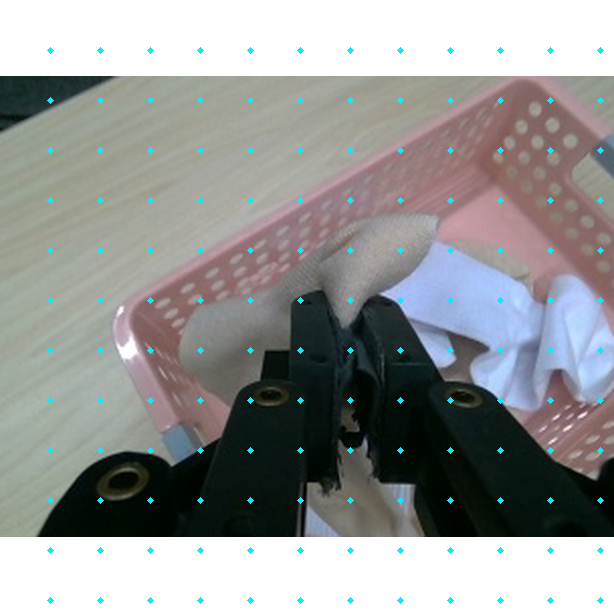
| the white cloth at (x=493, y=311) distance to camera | 26 centimetres |
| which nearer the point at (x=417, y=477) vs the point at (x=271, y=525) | The point at (x=271, y=525) |
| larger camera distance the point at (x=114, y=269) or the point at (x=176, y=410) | The point at (x=114, y=269) |
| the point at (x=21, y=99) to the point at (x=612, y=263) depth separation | 85 centimetres |
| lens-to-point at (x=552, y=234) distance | 32 centimetres |
